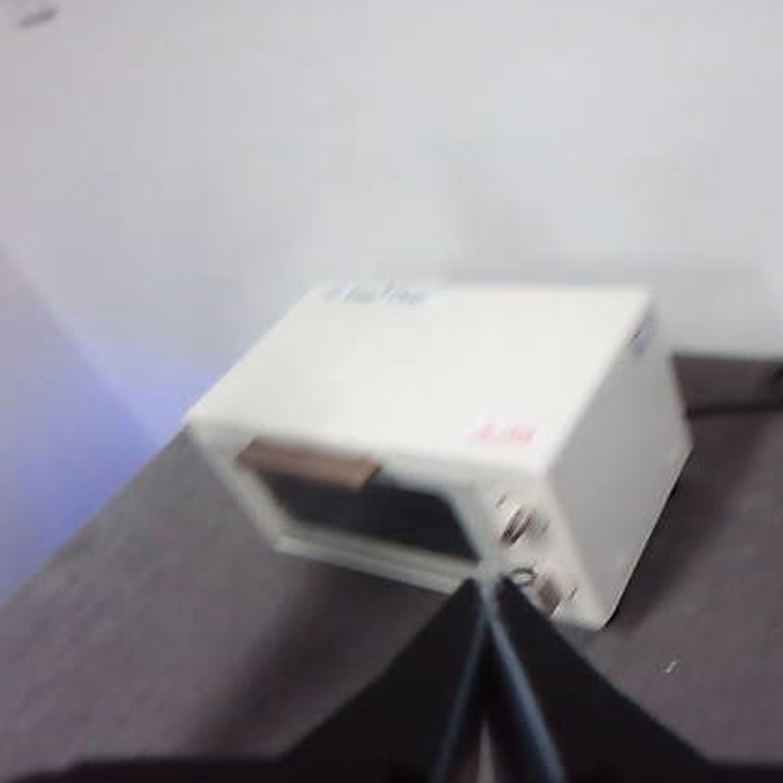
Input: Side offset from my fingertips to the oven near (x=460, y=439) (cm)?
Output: 2.0 cm to the left
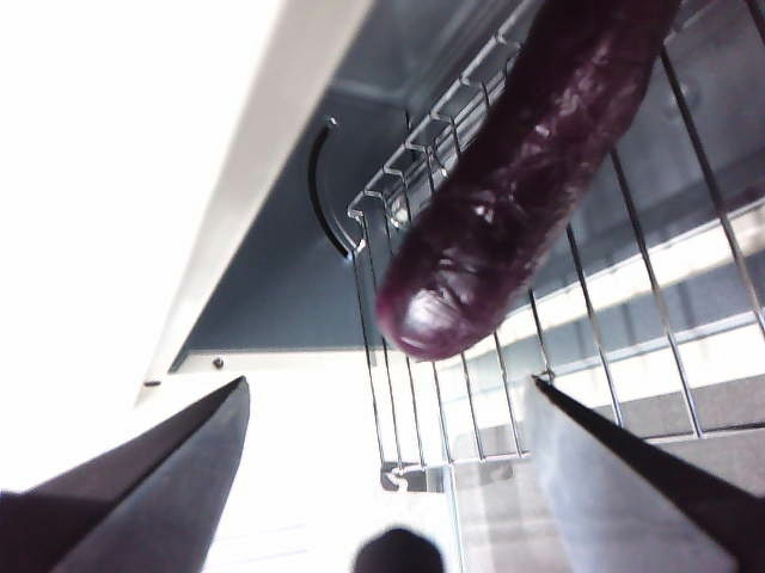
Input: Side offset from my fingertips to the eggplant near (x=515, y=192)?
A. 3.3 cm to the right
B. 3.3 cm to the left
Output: A
